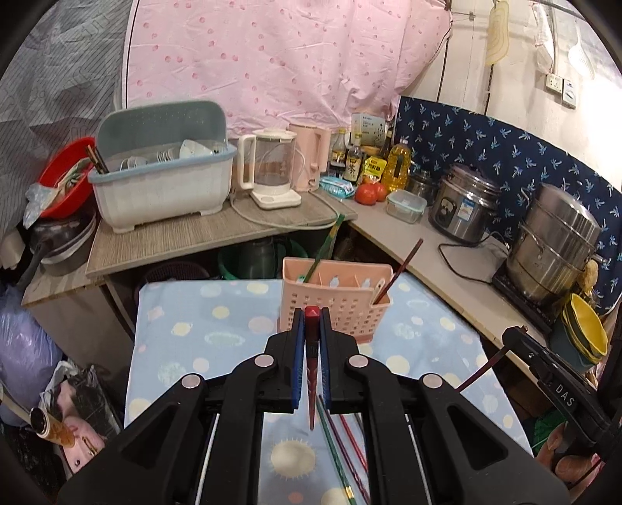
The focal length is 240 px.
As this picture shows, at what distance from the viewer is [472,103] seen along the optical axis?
0.821 m

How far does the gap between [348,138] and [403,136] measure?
35.3 cm

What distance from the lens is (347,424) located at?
295mm

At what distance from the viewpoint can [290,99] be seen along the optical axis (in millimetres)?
797

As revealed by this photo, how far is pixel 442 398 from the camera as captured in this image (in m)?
0.048

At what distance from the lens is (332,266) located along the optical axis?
40.2 cm

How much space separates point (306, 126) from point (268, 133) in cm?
16.8

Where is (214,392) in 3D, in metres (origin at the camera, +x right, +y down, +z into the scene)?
(-0.030, 0.043, 0.060)

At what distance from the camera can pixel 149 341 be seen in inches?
13.70

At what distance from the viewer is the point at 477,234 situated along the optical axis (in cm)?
75.5

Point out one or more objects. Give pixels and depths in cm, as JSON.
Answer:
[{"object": "pink basket", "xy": [335, 299], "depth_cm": 35.7}]

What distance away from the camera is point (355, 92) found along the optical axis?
951 mm

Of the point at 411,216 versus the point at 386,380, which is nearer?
the point at 386,380

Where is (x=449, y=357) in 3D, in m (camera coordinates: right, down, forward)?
(0.291, 0.223, 0.408)

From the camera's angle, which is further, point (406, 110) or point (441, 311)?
point (406, 110)

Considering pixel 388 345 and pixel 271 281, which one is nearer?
pixel 388 345

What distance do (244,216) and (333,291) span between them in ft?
1.295

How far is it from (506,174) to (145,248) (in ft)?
4.253
